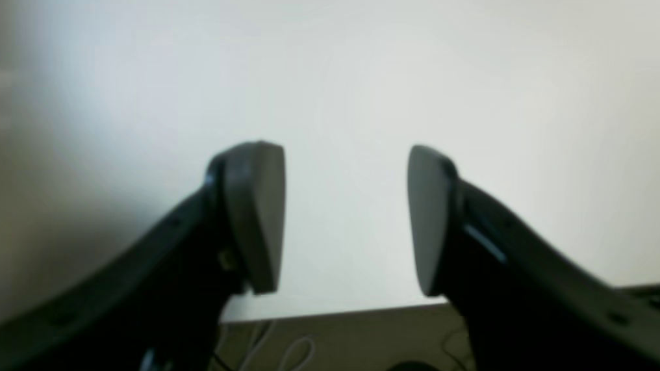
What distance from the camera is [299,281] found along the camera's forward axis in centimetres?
17.9

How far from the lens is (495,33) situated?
23.7 centimetres

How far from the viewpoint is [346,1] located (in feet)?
0.730

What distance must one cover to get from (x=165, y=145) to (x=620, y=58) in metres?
0.311

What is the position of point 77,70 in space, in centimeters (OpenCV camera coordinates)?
(-12.7, -5.8, 18.6)

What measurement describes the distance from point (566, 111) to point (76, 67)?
290 millimetres

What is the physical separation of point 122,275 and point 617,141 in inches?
11.46

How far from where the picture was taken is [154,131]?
0.184 m

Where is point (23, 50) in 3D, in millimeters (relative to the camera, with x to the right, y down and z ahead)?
(-152, -67, 184)

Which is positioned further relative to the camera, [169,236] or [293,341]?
[293,341]

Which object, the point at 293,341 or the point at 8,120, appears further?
the point at 293,341

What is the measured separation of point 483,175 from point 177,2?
0.201m

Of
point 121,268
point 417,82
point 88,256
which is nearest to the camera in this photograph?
point 121,268

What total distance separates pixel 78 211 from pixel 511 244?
18.3cm

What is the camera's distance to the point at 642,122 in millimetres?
241

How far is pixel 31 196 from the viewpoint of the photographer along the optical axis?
0.168 metres

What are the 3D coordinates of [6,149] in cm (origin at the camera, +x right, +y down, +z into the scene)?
(-15.0, -1.7, 17.1)

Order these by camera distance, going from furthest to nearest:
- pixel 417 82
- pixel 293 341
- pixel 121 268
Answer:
pixel 293 341 → pixel 417 82 → pixel 121 268

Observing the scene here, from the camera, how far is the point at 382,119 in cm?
20.7

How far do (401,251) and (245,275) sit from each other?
0.389ft

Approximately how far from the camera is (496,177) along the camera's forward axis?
211mm

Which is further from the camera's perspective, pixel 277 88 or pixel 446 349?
pixel 446 349

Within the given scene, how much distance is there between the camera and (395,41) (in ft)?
0.726
